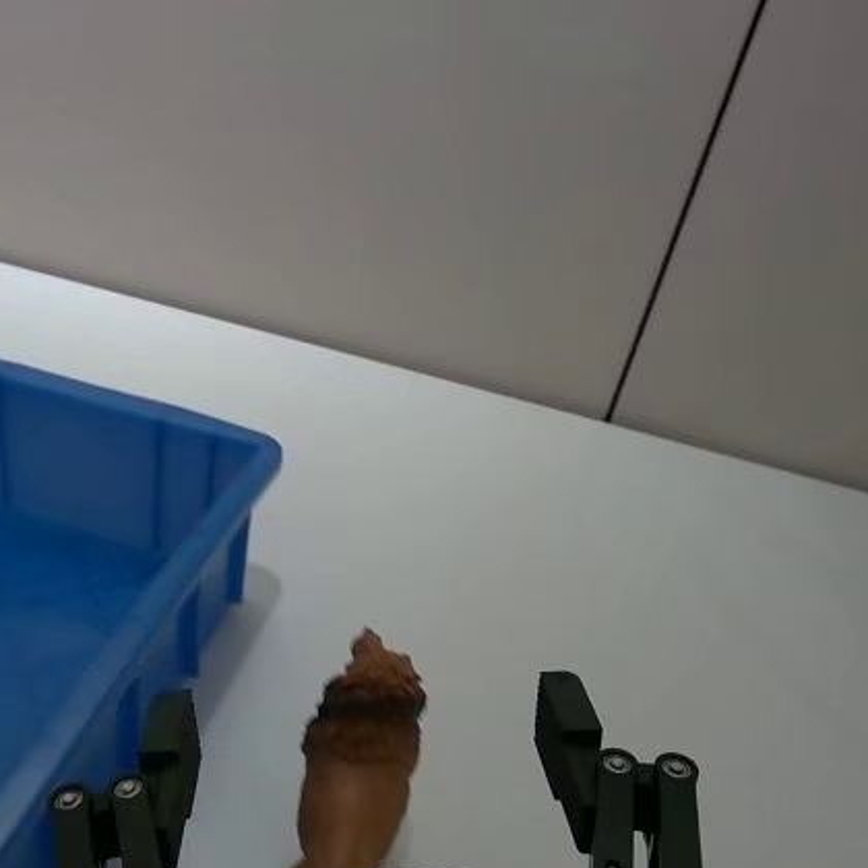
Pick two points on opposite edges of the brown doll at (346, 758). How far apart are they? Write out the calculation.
Physical size ~ 3.1 cm
Opposite edges: (305, 754), (414, 767)
Size in the image = sqrt((414 - 305)**2 + (767 - 754)**2) = 110 px
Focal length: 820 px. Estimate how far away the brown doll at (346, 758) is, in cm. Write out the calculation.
Depth = focal length * physical size / size in the image = 820 * 3.1 / 110 = 23.1 cm
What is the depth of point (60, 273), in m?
0.63
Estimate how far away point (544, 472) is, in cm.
49.2
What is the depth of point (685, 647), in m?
0.38
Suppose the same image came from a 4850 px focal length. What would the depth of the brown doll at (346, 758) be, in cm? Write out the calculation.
Depth = focal length * physical size / size in the image = 4850 * 3.1 / 110 = 136.7 cm
